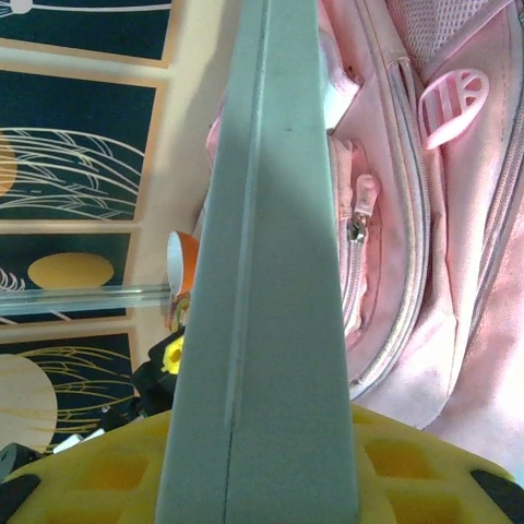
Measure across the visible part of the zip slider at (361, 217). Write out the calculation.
True size ~ 4.0 cm
Edge pixels: (357, 242), (369, 174)
Size in the image = sqrt((369 - 357)**2 + (242 - 174)**2) = 69 px
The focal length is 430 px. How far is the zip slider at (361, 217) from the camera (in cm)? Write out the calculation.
Distance from the camera = focal length * true size / size in the image = 430 * 4.0 / 69 = 24.9 cm
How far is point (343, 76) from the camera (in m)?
0.271
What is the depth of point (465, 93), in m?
0.211
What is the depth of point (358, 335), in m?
0.260
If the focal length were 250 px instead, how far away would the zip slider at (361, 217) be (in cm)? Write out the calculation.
Distance from the camera = focal length * true size / size in the image = 250 * 4.0 / 69 = 14.5 cm
